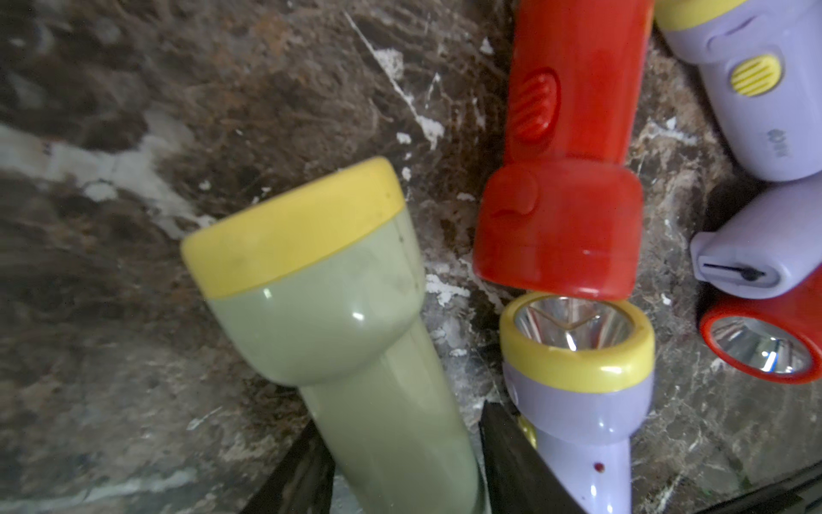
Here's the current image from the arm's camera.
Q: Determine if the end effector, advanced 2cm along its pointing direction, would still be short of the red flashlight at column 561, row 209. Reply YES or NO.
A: NO.
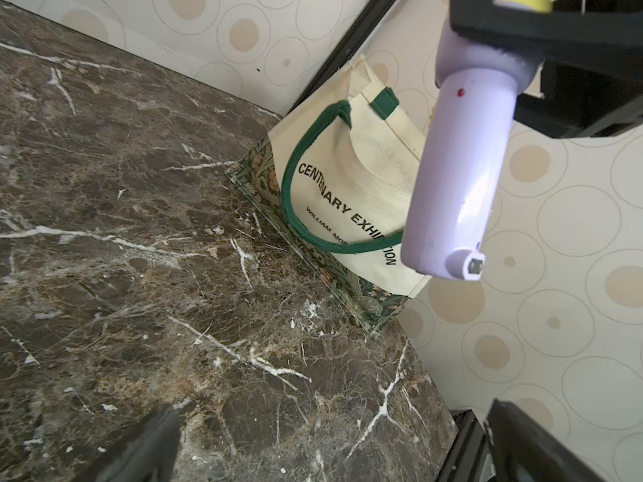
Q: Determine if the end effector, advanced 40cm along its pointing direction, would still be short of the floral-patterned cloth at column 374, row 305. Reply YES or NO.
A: NO.
